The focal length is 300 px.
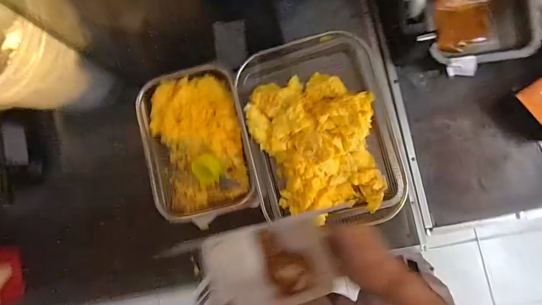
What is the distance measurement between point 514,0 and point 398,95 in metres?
0.28

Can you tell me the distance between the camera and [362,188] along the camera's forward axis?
60.0 centimetres

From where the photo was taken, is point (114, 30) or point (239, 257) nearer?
point (239, 257)

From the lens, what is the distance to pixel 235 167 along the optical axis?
62.9 cm

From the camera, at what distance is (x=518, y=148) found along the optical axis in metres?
0.60

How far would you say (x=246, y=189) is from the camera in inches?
24.79

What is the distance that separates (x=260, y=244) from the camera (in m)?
0.52

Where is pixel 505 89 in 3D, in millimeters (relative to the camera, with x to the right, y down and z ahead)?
(460, -123, 596)

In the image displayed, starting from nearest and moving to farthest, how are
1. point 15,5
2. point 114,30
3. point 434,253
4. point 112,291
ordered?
point 15,5
point 114,30
point 112,291
point 434,253

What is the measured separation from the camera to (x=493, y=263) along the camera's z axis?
53.66 inches

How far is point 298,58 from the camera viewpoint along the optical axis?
644 mm

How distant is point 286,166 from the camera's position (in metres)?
0.61

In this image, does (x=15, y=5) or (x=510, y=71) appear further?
(x=510, y=71)

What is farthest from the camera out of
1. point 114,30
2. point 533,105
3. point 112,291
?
point 112,291

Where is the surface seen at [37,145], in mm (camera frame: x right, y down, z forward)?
(-543, -16, 705)

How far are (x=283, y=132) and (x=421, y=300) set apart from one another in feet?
1.17

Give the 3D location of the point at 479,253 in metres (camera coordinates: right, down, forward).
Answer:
(0.944, 0.457, 1.371)

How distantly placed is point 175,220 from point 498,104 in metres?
0.70

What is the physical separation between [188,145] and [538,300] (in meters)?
1.68

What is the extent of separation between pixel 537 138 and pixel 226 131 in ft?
2.00

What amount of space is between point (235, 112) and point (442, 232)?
1.26m

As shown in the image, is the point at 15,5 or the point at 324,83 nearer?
the point at 15,5

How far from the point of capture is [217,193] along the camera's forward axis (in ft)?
2.12
